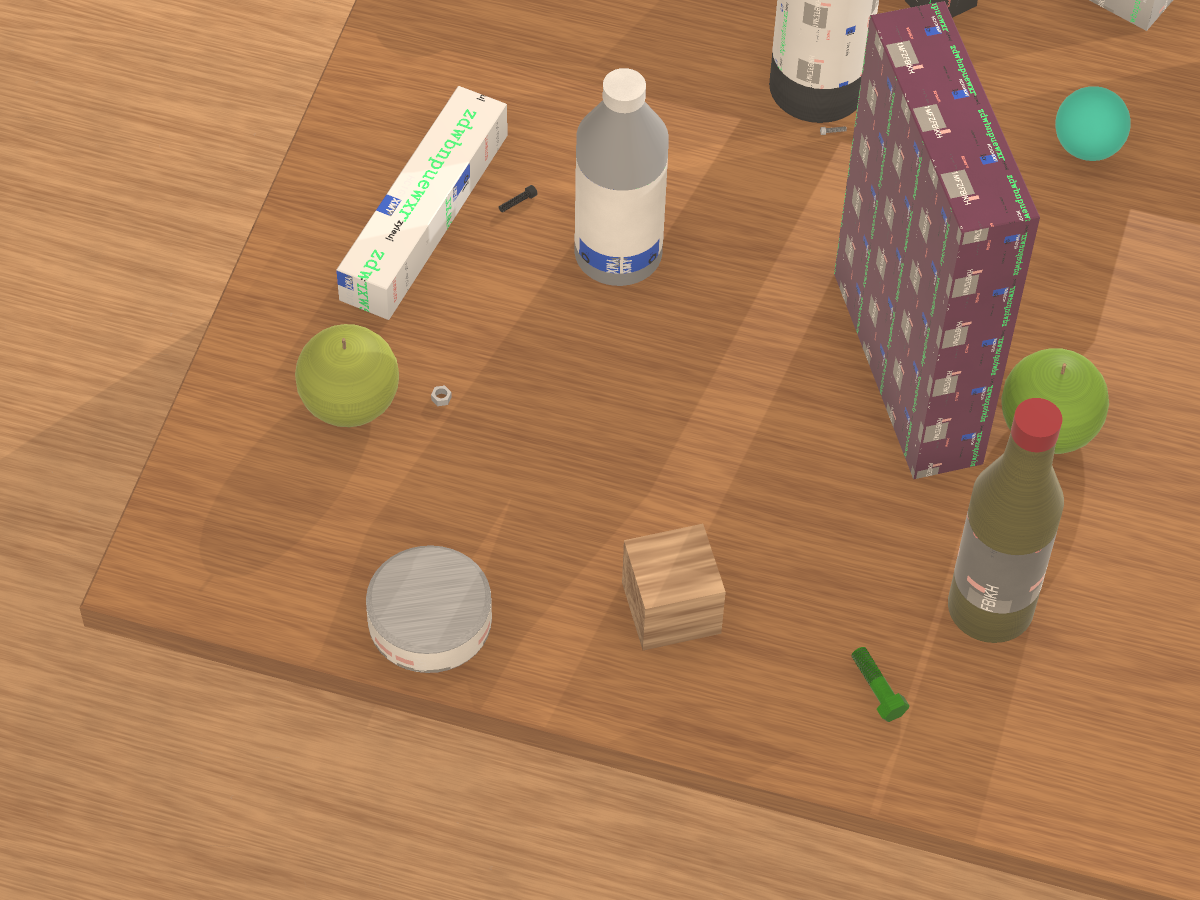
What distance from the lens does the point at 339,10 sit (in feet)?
10.895

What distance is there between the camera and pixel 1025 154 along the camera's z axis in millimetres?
2233

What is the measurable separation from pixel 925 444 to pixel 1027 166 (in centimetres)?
30.8

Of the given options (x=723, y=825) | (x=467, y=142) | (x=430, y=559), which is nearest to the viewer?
(x=430, y=559)

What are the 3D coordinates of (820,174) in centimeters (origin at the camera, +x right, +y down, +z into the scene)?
(16.9, -21.1, 221.8)

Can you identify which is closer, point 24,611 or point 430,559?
point 430,559

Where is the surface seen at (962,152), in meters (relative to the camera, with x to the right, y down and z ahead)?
(0.233, -0.191, 1.862)

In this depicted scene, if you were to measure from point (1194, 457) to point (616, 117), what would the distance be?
48.2cm

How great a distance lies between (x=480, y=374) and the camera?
2.109 meters

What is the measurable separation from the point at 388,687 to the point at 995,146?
1.784 feet

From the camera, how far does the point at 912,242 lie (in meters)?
1.940

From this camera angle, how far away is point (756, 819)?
2.759 metres

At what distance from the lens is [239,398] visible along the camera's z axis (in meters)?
2.094

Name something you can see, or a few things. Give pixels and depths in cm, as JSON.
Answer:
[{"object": "box", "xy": [932, 238], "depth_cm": 189.2}]

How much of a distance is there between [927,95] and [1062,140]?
0.348m

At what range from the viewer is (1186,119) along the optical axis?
225.5cm

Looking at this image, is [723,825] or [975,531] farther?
[723,825]

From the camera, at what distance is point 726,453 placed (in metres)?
2.074
